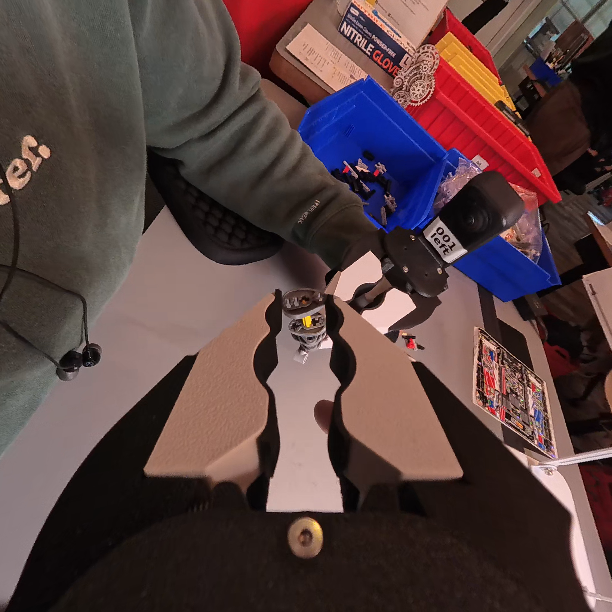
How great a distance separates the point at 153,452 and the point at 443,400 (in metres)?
0.072

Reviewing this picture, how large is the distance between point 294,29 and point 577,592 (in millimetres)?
887

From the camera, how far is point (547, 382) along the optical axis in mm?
589

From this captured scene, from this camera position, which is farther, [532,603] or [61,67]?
[61,67]

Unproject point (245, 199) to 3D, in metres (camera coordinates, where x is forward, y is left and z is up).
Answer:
(0.344, 0.067, 0.116)

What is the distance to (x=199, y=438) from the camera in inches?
2.66

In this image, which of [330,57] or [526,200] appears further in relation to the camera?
[330,57]

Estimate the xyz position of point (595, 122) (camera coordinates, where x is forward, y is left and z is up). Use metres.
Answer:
(1.372, -1.261, 0.786)

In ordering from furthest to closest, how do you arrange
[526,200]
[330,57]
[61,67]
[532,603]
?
1. [330,57]
2. [526,200]
3. [61,67]
4. [532,603]

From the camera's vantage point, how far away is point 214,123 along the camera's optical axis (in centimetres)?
30.6

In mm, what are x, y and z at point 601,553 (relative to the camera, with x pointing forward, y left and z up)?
(423, -443, -373)

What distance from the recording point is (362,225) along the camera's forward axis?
342mm

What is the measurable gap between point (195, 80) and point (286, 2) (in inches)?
28.70

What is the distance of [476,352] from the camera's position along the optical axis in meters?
0.515

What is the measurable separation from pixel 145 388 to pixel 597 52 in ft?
6.652

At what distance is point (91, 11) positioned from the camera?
0.567 feet

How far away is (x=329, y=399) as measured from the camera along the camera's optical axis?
0.332m

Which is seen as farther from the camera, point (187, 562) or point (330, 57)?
point (330, 57)

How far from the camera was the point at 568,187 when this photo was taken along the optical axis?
3290mm

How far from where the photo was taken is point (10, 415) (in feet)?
0.570

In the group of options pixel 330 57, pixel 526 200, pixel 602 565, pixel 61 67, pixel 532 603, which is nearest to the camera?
pixel 532 603

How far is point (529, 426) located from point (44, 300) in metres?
0.645

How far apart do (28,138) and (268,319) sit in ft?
0.469
